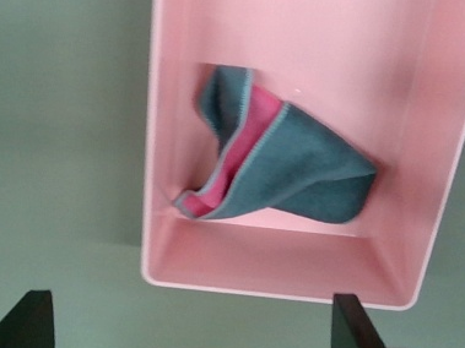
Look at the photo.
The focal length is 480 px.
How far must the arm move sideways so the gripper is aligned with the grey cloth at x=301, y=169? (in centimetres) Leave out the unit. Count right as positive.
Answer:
+8.2
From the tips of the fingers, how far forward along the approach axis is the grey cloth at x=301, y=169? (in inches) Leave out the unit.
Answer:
11.3
